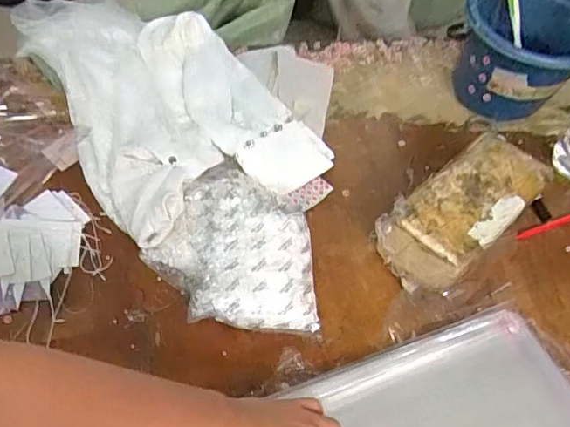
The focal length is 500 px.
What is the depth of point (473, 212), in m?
0.58
